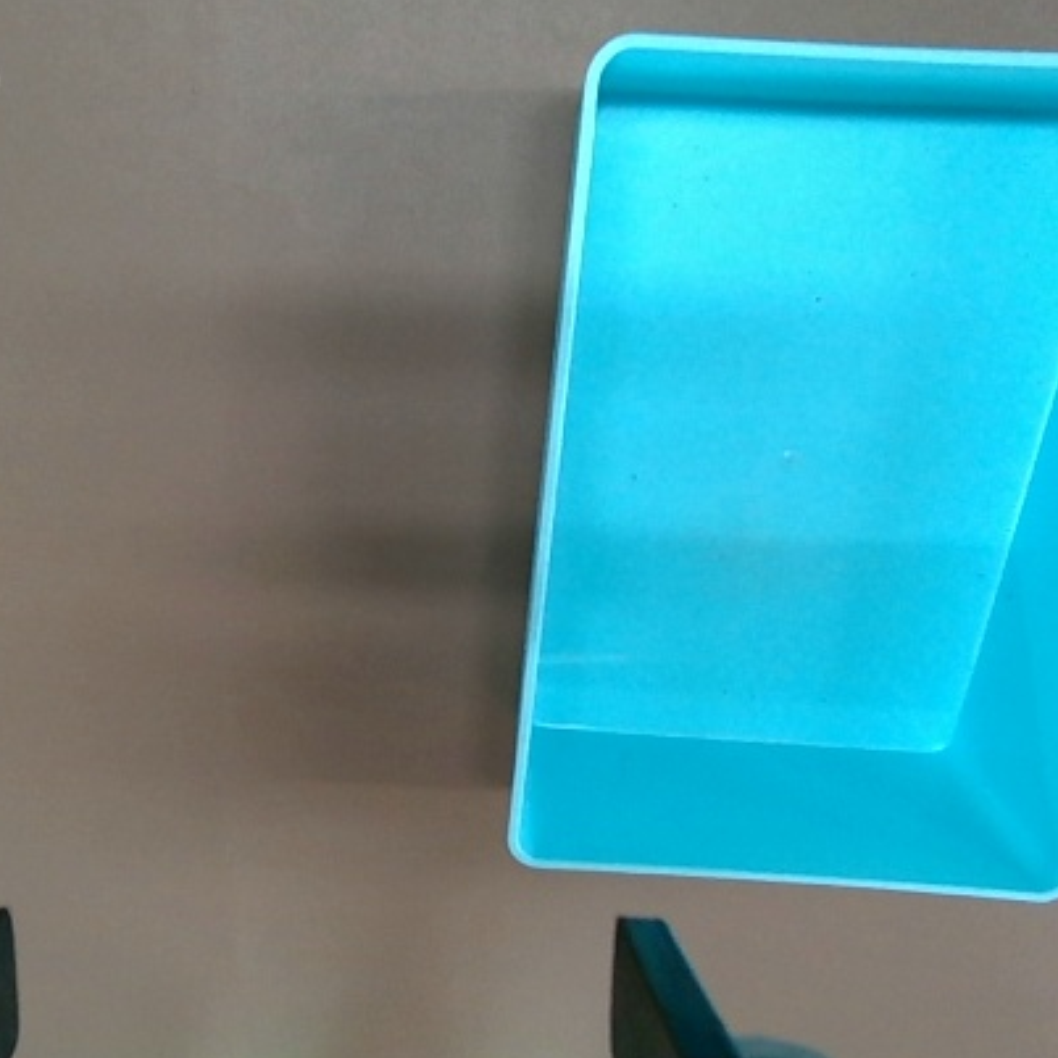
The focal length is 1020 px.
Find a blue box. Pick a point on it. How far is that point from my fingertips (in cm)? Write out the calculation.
Where the fingertips would meet: at (323, 943), depth ≈ 16.4 cm
Blue box: at (890, 425), depth ≈ 45.9 cm
Forward = object depth - fingertip depth = 45.9 - 16.4 = 29.5 cm
Right of the fingertips ≈ 23.7 cm
Down from the fingertips ≈ -12.7 cm
Distance = √(forward² + right² + down²) = √(29.5² + 23.7² + (-12.7)²) = 39.9 cm
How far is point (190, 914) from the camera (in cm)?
58.7
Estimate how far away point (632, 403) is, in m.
0.463
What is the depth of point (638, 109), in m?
0.416
